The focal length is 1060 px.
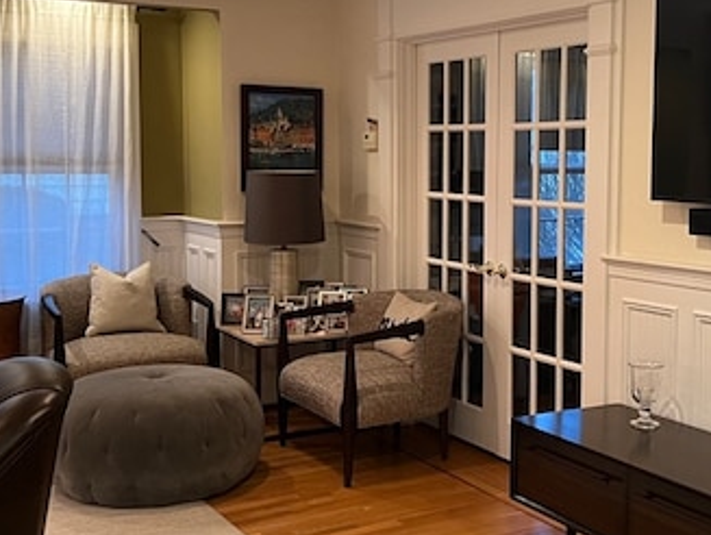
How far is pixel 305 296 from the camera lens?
5.58 meters

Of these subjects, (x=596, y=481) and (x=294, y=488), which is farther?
(x=294, y=488)

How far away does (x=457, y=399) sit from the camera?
533cm

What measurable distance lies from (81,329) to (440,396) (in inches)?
77.8

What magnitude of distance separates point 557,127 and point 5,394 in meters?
2.57

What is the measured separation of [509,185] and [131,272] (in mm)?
2154

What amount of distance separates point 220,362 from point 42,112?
5.38ft

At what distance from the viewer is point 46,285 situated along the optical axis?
18.6ft

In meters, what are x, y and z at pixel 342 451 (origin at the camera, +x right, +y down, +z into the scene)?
(-0.06, 0.89, 5.16)

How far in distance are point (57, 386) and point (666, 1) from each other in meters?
2.35

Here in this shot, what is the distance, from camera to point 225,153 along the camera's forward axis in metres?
5.90

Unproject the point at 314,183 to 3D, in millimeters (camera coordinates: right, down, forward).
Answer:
(-211, -440, 5582)

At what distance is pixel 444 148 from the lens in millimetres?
5329

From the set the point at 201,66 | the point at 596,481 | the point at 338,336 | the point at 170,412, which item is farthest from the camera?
the point at 201,66

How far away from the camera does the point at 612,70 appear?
3963 millimetres

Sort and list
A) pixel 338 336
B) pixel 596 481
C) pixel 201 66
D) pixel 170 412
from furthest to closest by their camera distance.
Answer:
pixel 201 66, pixel 338 336, pixel 170 412, pixel 596 481

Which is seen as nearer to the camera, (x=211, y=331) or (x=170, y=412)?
(x=170, y=412)

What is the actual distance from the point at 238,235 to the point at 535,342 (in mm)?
1960

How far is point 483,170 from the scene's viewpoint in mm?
5020

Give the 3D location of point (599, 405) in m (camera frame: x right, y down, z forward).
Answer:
(0.95, 0.54, 4.07)

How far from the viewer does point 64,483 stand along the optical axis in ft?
14.7

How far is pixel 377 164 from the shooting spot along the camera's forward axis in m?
5.79

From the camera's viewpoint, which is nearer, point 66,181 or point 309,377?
point 309,377
